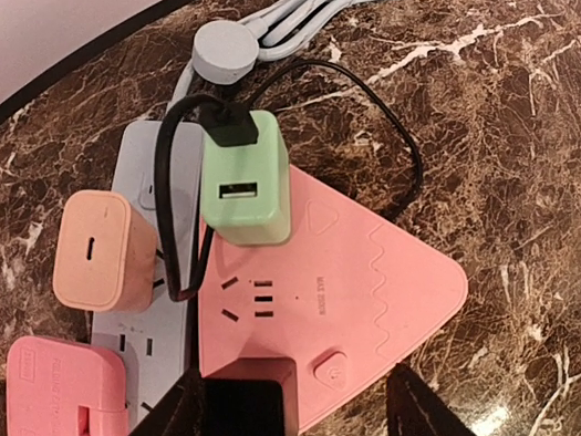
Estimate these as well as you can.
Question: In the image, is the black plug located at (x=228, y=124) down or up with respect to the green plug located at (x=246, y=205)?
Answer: up

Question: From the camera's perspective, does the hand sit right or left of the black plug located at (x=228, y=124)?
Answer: right

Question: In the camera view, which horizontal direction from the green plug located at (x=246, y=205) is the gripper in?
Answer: right

